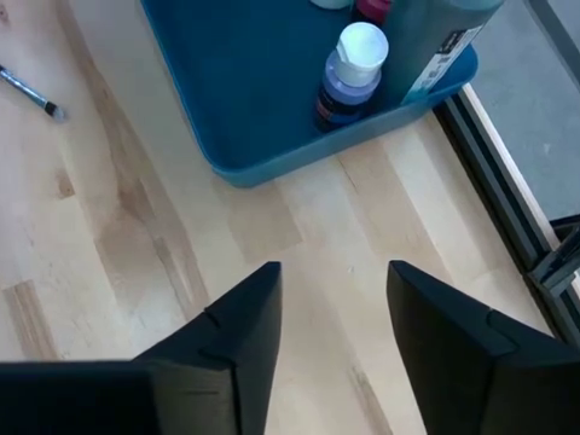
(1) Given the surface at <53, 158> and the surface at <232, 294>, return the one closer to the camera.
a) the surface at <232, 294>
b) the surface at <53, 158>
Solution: a
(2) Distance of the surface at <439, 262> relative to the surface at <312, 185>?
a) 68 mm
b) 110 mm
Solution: b
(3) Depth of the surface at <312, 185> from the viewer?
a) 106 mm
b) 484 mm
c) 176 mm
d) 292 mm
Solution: d
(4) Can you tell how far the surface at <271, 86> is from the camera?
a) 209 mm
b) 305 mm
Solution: b
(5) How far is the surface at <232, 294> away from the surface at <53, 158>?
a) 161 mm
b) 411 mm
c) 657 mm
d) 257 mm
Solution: d
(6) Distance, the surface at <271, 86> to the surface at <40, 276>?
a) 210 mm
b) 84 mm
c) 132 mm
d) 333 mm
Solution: a
